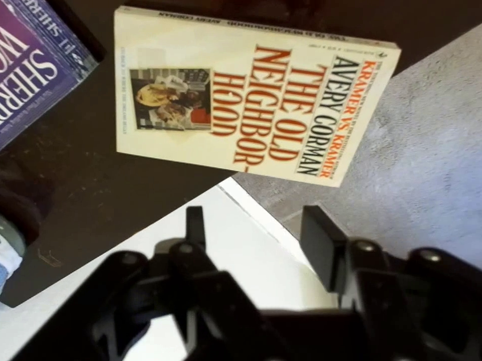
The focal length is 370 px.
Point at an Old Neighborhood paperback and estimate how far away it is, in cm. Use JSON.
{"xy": [246, 105], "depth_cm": 25.4}
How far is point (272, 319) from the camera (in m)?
0.093
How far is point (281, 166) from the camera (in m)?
0.280
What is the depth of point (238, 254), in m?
1.215
